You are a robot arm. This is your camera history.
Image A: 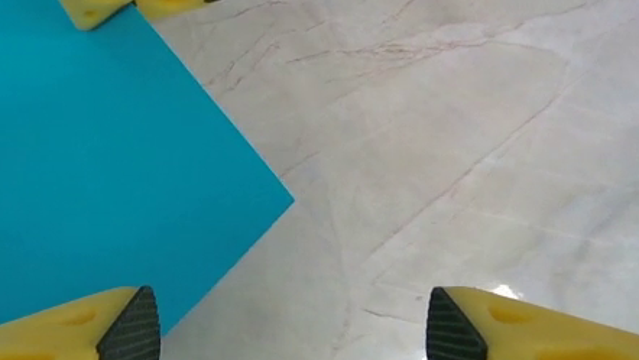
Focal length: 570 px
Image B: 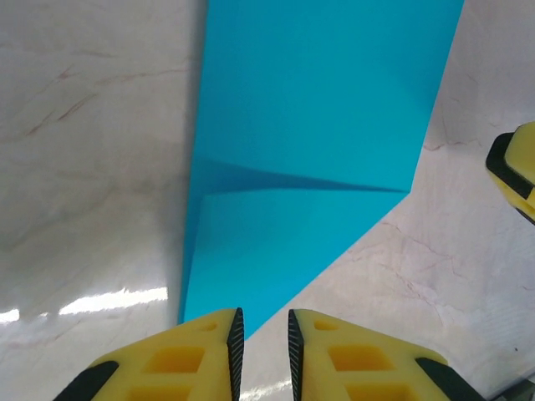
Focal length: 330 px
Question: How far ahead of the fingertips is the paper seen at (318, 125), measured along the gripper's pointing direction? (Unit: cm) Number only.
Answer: 8.2

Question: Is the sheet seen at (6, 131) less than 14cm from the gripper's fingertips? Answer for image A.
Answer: Yep.

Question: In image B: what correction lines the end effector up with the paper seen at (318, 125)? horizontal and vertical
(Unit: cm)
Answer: 2.5 to the right, then 3.8 up

